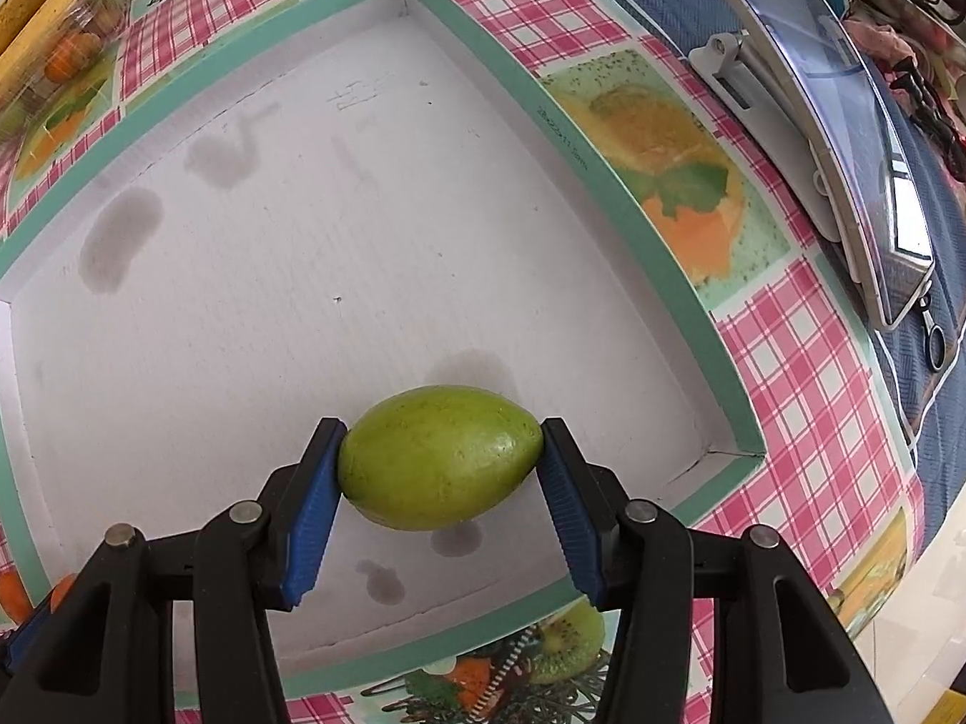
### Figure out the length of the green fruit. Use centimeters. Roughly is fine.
about 5 cm

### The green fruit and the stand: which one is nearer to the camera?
the green fruit

